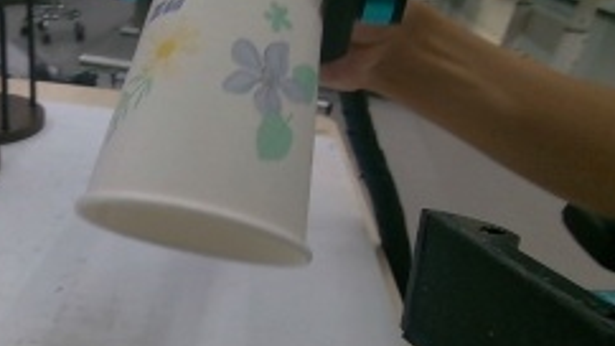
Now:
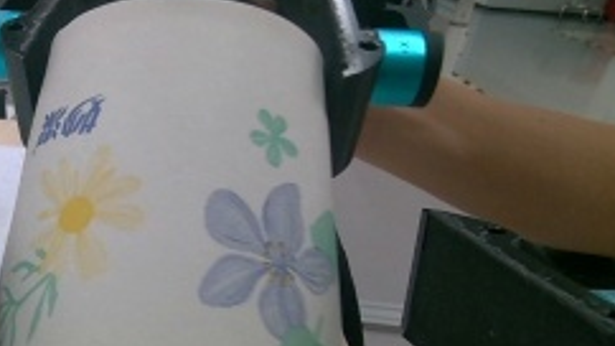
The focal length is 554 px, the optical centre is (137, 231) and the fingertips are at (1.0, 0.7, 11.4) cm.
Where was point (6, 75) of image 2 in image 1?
out of view
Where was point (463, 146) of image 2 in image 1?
[513, 108]
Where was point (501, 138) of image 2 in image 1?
[551, 109]
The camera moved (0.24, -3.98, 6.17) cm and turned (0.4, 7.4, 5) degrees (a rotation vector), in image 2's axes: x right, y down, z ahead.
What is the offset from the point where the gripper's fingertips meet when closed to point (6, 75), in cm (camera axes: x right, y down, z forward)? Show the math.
In image 1: out of view, so can't triangulate
Depth: about 12.7 cm
Right of the camera = (x - centre x) * depth / focal length = (6 - 137) * 12.7 / 554 = -3.0 cm
Down from the camera = (y - centre y) * depth / focal length = (75 - 231) * 12.7 / 554 = -3.6 cm
Offset = (right, down, depth) - fingertips = (-3.0, -3.6, 12.7) - (1.0, 0.7, 11.4) = (-4.0, -4.3, 1.3) cm
Between the fingers? no
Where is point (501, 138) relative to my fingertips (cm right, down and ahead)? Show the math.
In image 1: (551, 109)
Lens distortion: small
Corrected for the turn = (551, 109) rotated by (-0.4, -7.4, -5) degrees = (438, 93)
Shift in x = 438 - 501 = -63 px
Pixels from centre = 438 - 137 = 301 px
Depth = (focal length * move right - pixels from centre * move ahead) / shift = (554 * 0.24 - 301 * 6.17) / (-63) = (132.96 - 1857.17) / (-63) = -1724.21 / (-63) = 27.4 cm
Right of the camera: about 18.2 cm
Down from the camera: about -4.7 cm
Offset = (right, down, depth) - fingertips = (18.2, -4.7, 27.4) - (1.0, 0.7, 11.4) = (17.2, -5.4, 16.0) cm
Between the fingers? no
